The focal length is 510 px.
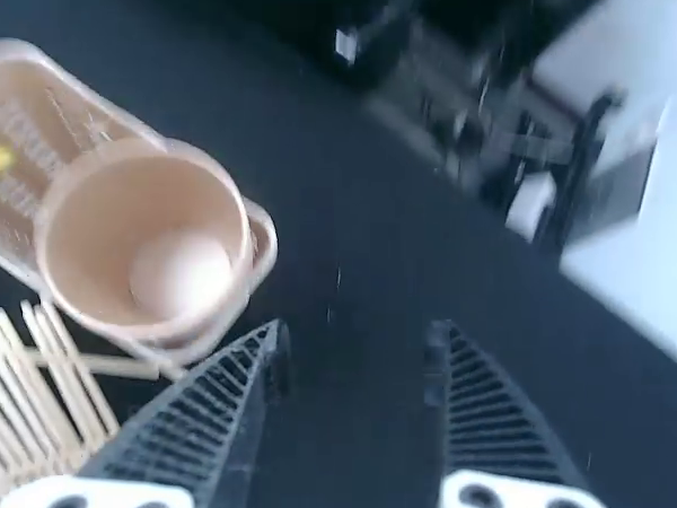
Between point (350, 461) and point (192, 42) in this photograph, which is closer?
point (350, 461)

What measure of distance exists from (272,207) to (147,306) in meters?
0.127

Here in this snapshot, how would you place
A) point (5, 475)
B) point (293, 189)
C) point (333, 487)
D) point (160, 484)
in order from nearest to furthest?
point (160, 484) < point (5, 475) < point (333, 487) < point (293, 189)

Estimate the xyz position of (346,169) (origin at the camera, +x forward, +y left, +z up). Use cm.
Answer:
(44.0, -0.7, 7.2)

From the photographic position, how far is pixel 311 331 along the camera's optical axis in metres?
0.382

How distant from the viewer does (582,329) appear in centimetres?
47.3

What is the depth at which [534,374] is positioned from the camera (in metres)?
0.439

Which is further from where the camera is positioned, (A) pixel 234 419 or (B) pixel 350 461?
(B) pixel 350 461

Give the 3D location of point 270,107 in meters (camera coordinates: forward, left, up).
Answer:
(0.433, 0.058, 0.124)

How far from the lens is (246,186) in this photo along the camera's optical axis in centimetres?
40.2

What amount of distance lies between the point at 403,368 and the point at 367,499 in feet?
0.314

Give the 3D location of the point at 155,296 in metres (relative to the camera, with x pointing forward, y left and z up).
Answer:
(0.327, 0.117, -0.027)

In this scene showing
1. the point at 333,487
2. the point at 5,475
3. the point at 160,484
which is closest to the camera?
the point at 160,484

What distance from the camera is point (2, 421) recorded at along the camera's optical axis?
29.9 cm

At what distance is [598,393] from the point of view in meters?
0.456

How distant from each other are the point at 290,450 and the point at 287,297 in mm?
107

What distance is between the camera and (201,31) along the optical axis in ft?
1.426

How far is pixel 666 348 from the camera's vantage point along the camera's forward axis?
0.501 metres

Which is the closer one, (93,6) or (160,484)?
(160,484)

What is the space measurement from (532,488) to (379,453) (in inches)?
12.31

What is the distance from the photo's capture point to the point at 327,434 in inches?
14.26

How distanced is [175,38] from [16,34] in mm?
116

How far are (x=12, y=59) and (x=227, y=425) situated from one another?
0.235 metres
